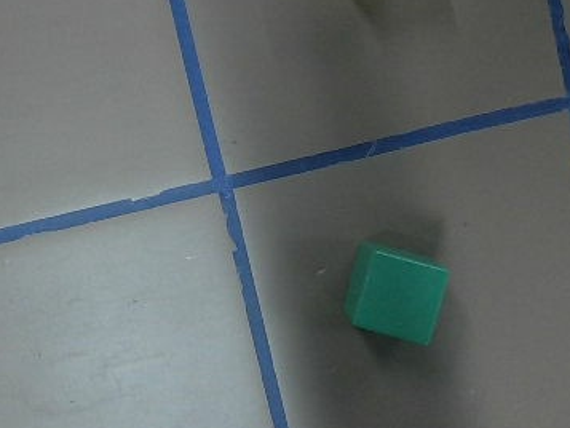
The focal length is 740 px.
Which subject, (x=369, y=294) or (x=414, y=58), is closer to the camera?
(x=369, y=294)

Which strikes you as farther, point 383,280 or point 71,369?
point 71,369

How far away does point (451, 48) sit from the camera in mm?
501

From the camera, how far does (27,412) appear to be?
1.674ft

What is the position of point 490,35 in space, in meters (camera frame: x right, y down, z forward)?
(0.137, -0.119, 0.502)

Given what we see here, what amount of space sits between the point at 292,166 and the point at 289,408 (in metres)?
0.168

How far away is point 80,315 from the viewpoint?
505 mm

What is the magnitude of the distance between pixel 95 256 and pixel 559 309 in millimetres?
321

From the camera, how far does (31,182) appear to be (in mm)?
494

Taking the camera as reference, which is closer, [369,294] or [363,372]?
[369,294]

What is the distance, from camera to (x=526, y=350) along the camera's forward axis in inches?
20.68

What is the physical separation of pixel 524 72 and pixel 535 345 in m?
0.187

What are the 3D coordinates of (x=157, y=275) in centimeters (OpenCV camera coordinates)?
(-8.8, 4.2, 50.6)

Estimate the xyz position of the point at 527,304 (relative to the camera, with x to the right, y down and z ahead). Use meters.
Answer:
(0.166, 0.062, 0.522)

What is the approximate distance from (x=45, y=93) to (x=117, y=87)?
0.161ft

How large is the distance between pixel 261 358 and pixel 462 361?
0.139 meters

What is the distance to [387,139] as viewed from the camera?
0.505 m

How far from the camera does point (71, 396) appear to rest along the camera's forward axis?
0.511 m

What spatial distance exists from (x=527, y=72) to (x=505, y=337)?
181mm

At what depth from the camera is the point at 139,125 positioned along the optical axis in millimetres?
494

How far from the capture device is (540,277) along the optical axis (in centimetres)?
52.1
